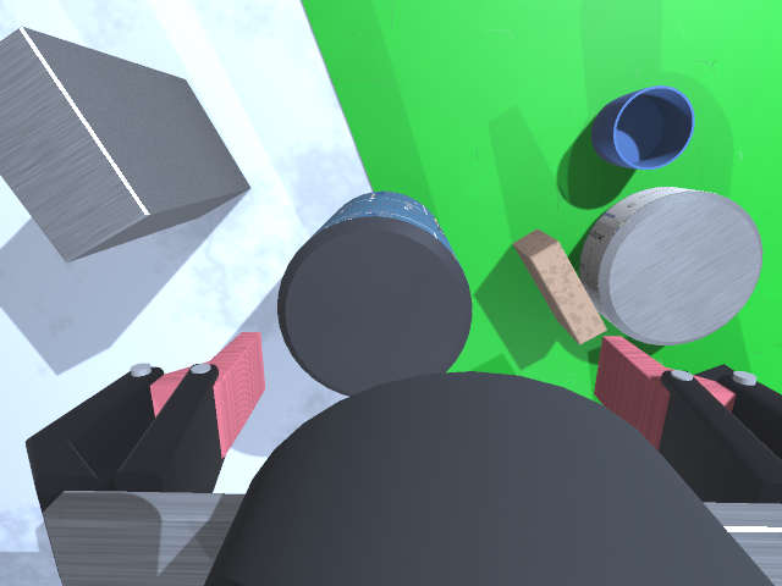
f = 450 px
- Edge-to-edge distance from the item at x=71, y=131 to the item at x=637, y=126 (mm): 192
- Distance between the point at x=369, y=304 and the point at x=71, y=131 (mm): 113
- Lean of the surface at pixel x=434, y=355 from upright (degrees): 90
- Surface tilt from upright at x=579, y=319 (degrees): 90
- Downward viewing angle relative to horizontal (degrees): 72
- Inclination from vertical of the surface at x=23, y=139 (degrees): 90
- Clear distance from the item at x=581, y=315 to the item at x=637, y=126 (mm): 49
